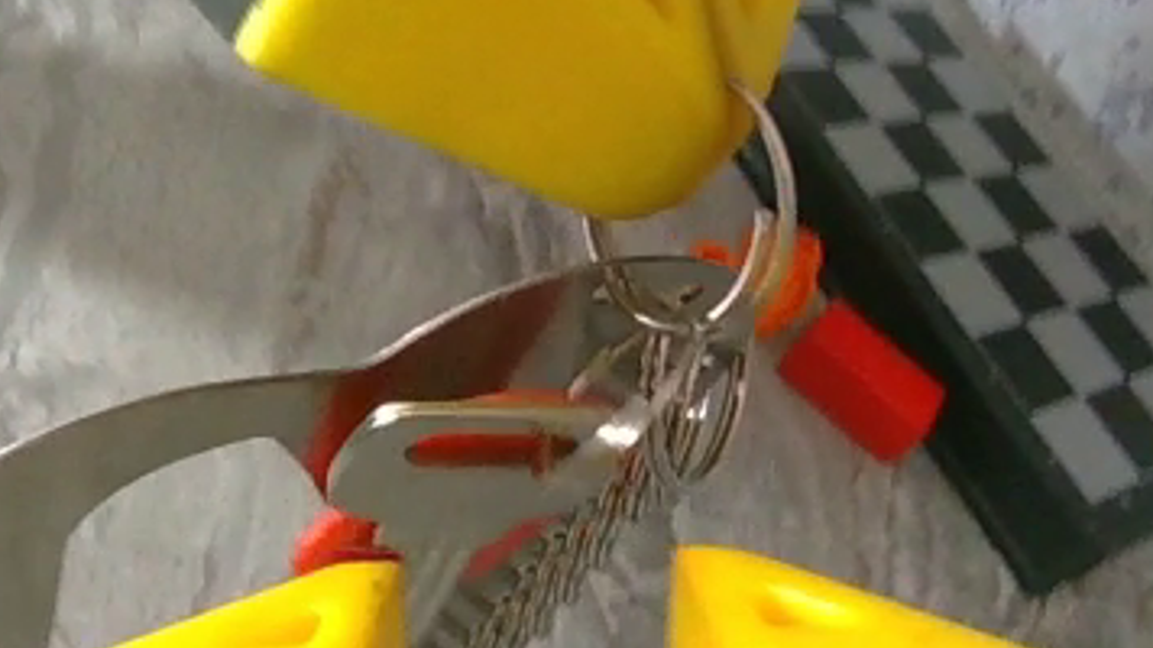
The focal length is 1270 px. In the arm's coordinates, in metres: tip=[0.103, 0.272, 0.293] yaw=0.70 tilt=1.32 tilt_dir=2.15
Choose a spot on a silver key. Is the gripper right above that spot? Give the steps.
Silver key: pixel (438, 510)
Where the gripper would land: below the image
Offset right in the image ~ 0.001 m
Offset up in the image ~ 0.023 m
Image right, in the arm's axes = (cos(yaw), sin(yaw)) = (cos(0.70), sin(0.70)) = (0.765, 0.644)
Image up, in the arm's axes = (-sin(yaw), cos(yaw)) = (-0.644, 0.765)
Move = offset right * image right + offset up * image up = 0.001 * (0.765, 0.644) + 0.023 * (-0.644, 0.765) = (-0.014, 0.018) m
New position = tip + move = (0.103, 0.272) + (-0.014, 0.018) = (0.089, 0.290) m
Distance to move = sqrt((-0.014)**2 + 0.018**2) = 0.023 m
Lined up (within 0.02 m)? 0.023 >= 0.02, so no
